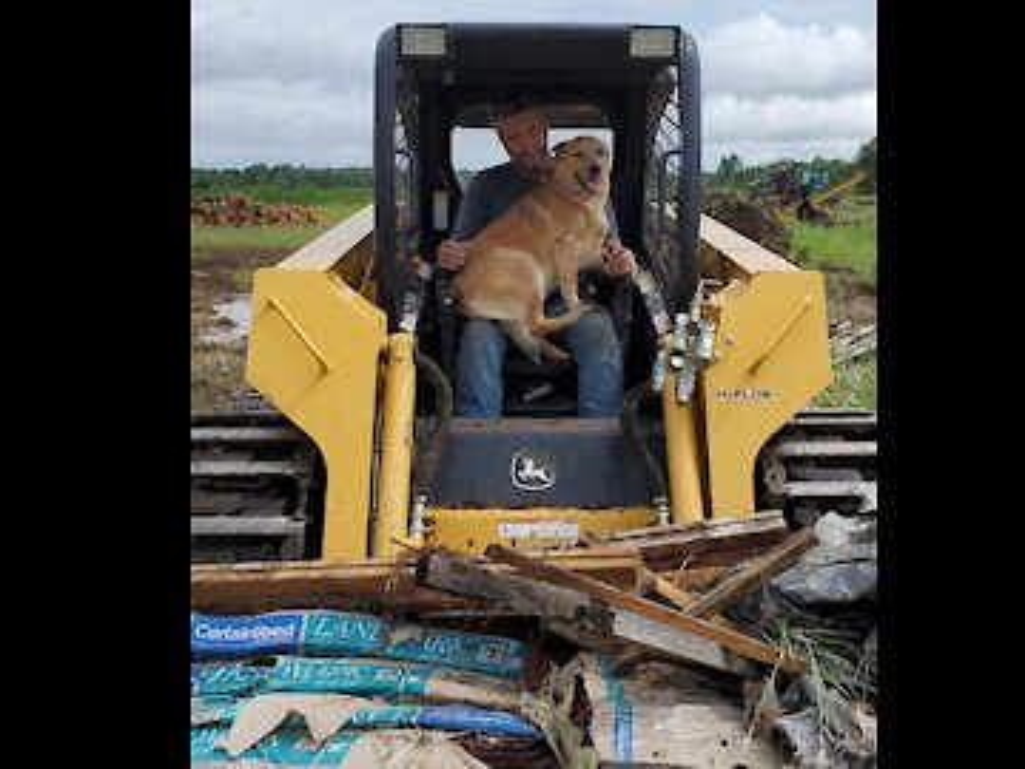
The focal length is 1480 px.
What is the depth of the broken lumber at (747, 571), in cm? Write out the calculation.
Endpoints: (689, 613), (815, 532)
Physical size ≈ 38.2 cm
Size in the image = √((815 - 689)² + (613 - 532)²) = 150 px
Depth = focal length × physical size / size in the image = 1480 × 38.2 / 150 = 376.9 cm
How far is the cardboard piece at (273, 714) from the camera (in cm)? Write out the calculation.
Endpoints: (229, 727), (371, 704)
Physical size ≈ 33.2 cm
Size in the image = √((371 - 229)² + (727 - 704)²) = 144 px
Depth = focal length × physical size / size in the image = 1480 × 33.2 / 144 = 341.2 cm
